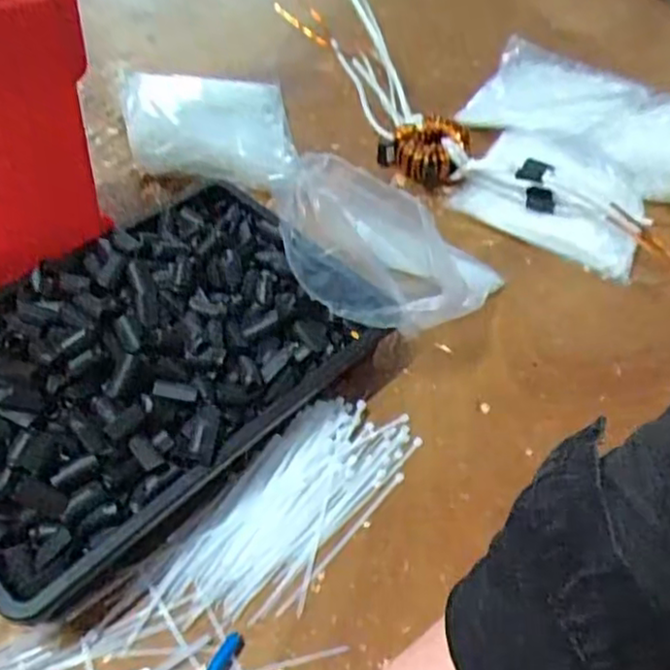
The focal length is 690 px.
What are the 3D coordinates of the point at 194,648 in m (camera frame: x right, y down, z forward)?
(-0.094, 0.209, 0.461)

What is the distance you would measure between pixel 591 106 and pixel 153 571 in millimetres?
716

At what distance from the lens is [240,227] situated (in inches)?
24.16

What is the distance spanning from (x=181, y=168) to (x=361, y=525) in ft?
1.356

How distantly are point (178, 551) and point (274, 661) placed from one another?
100 mm

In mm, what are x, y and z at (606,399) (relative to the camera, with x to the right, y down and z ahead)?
(251, 60, 640)

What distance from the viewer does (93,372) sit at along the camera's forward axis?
481 mm

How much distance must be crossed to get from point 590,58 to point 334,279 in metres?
0.824

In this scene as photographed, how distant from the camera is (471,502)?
552 mm

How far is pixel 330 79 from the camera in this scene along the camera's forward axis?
2.941 feet

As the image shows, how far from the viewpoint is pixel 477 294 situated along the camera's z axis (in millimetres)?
698

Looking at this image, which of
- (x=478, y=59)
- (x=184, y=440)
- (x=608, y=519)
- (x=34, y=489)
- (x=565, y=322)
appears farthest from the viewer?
(x=478, y=59)

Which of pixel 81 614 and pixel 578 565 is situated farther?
pixel 81 614

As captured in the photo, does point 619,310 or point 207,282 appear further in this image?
point 619,310

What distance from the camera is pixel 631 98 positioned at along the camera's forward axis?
0.870m

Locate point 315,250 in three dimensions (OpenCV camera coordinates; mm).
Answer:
(-17, -73, 596)

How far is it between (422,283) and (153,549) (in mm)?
357

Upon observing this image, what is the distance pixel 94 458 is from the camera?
1.516 feet

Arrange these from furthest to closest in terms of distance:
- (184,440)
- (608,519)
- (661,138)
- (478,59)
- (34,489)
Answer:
(478,59), (661,138), (184,440), (34,489), (608,519)

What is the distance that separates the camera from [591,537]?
29.1 cm

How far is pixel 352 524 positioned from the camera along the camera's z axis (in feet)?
1.727

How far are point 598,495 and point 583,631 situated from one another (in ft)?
0.182

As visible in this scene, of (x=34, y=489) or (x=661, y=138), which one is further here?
(x=661, y=138)
